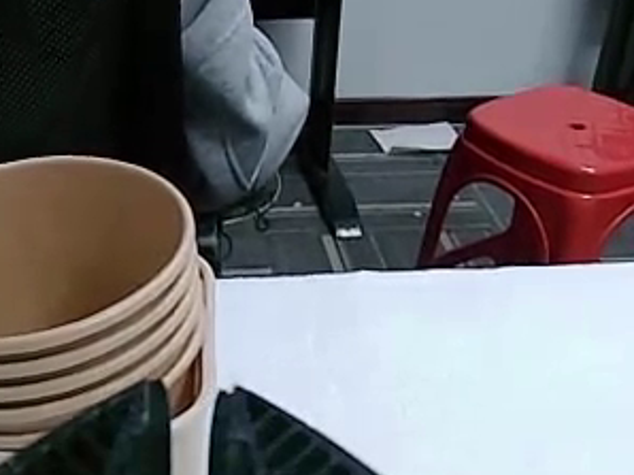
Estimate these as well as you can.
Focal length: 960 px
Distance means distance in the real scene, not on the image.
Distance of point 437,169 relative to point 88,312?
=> The Euclidean distance from point 88,312 to point 437,169 measures 189 cm.
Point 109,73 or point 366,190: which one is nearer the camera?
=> Measured from the camera, the closer of point 109,73 and point 366,190 is point 109,73.
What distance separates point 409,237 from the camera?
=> Measured from the camera, point 409,237 is 186 cm away.
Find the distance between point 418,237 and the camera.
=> In camera coordinates, point 418,237 has a depth of 186 cm.
